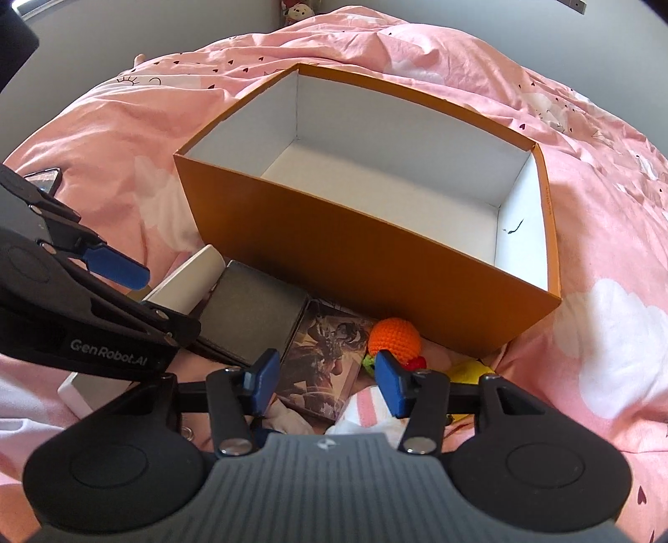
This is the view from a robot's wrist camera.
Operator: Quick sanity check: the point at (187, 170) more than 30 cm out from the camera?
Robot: No.
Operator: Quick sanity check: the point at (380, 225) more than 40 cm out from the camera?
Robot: No.
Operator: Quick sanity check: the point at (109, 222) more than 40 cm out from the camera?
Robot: No.
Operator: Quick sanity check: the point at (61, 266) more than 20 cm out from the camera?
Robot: No.
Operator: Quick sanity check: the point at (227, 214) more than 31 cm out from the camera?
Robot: No.
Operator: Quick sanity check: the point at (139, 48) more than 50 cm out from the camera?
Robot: Yes.
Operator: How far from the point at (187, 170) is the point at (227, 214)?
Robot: 4.7 cm.
